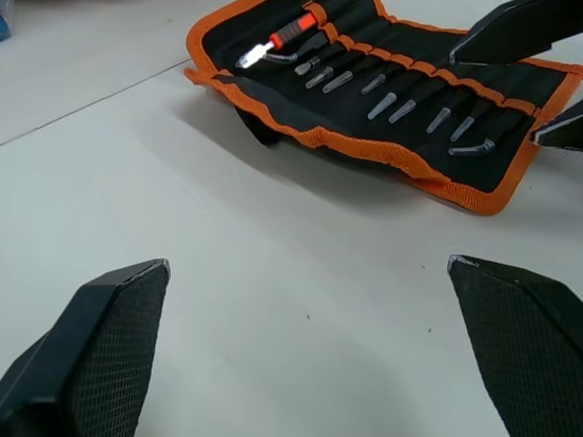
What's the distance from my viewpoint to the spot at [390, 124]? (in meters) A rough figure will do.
0.23m
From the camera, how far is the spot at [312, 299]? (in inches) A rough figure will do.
6in
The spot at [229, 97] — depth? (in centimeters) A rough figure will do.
21cm
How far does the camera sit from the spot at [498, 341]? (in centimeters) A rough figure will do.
8cm
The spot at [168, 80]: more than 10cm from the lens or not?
yes
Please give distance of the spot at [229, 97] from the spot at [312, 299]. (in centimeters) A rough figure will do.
11cm
